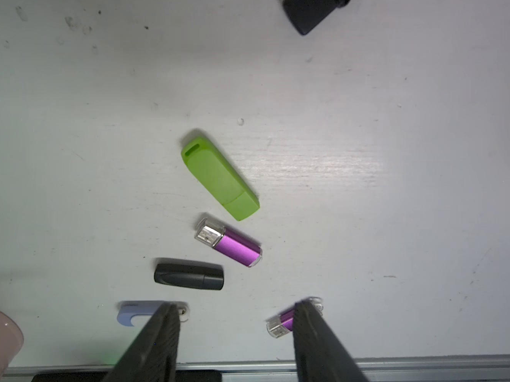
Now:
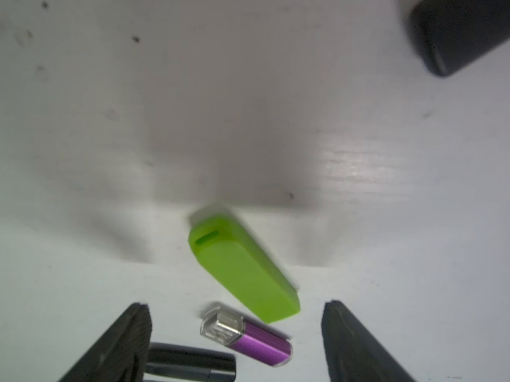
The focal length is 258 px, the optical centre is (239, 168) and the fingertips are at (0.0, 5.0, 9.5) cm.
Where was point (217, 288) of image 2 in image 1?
[203, 197]
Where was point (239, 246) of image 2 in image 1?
[213, 156]
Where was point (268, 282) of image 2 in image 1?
[236, 186]
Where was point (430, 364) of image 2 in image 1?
[368, 263]
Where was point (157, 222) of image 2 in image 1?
[160, 147]
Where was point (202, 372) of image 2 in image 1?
[198, 278]
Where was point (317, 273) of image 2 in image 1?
[268, 179]
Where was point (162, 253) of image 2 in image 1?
[165, 172]
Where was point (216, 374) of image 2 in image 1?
[208, 280]
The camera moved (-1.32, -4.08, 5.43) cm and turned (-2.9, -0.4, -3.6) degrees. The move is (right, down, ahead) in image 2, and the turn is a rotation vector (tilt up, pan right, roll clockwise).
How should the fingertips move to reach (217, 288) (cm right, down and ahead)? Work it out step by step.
In image 1: (203, 197)
Lens distortion: small
Corrected for the turn = (203, 197) rotated by (2.9, 0.4, 3.6) degrees = (204, 182)
Shift in y = 182 − 288 = -106 px
Pixels from centre = 182 − 168 = 14 px
Depth = (focal length × move down − pixels from centre × move ahead) / shift = (258 × (-4.08) − 14 × 5.43) / (-106) = (-1052.64 − 76.02) / (-106) = -1128.66 / (-106) = 10.6 cm
Right of the camera ≈ -0.9 cm
Down from the camera ≈ 4.7 cm
Offset = (right, down, depth) − fingertips = (-0.9, 4.7, 10.6) − (0.0, 5.0, 9.5) = (-0.9, -0.3, 1.1) cm
If I closed now, would that point be between the fingertips? maybe
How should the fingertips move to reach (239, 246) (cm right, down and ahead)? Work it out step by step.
In image 1: (213, 156)
Lens distortion: small
Corrected for the turn = (213, 156) rotated by (2.9, 0.4, 3.6) degrees = (216, 141)
Shift in y = 141 − 246 = -105 px
Pixels from centre = 141 − 168 = -27 px
Depth = (focal length × move down − pixels from centre × move ahead) / shift = (258 × (-4.08) − (-27) × 5.43) / (-105) = (-1052.64 − (-146.61)) / (-105) = -906.03 / (-105) = 8.6 cm
Right of the camera ≈ 0.0 cm
Down from the camera ≈ 2.4 cm
Offset = (right, down, depth) − fingertips = (0.0, 2.4, 8.6) − (0.0, 5.0, 9.5) = (0.0, -2.6, -0.9) cm
If I closed now, would that point be between the fingertips? no
